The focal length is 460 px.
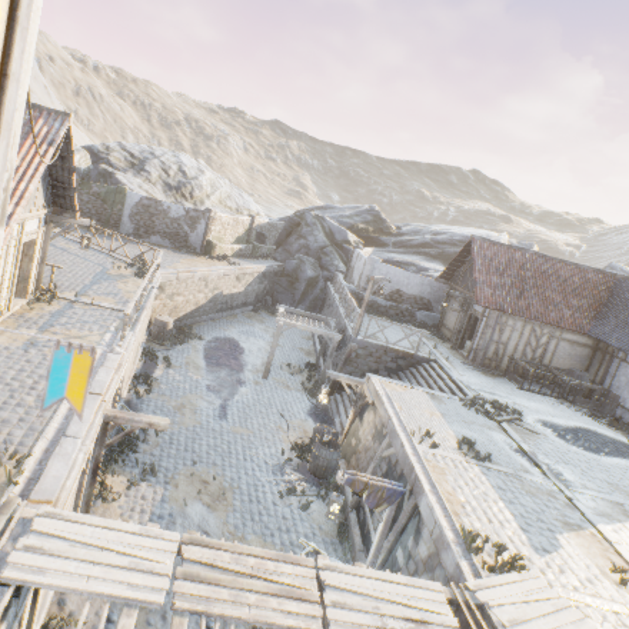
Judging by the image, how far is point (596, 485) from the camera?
14.2 m

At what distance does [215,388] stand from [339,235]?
21.3 metres

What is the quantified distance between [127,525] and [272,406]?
520 inches

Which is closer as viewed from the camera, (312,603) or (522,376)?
(312,603)

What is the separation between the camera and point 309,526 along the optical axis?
44.9 ft

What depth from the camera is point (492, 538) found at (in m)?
10.1

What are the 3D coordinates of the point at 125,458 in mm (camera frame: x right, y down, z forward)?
(-5759, 4273, 13783)

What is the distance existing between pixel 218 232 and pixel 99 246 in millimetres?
9942

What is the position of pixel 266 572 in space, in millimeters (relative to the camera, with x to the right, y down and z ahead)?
(-736, 3695, 6984)

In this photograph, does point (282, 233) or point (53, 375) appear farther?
point (282, 233)

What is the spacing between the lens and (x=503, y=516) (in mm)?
11023

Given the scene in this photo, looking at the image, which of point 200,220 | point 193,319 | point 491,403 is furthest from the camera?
point 200,220

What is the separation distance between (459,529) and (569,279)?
61.4 ft

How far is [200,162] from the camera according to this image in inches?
1809

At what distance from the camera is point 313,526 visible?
1375cm

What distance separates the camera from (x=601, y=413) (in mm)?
21514

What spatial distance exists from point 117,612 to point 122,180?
28207mm

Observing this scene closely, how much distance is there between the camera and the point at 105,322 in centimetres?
1449

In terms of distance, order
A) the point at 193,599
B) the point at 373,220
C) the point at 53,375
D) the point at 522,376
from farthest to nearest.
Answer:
the point at 373,220 → the point at 522,376 → the point at 193,599 → the point at 53,375

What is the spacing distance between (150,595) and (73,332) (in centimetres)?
924

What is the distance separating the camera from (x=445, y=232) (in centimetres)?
4361

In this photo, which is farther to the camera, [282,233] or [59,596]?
[282,233]

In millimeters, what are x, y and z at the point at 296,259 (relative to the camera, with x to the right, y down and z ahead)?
(-1537, -4483, 35906)
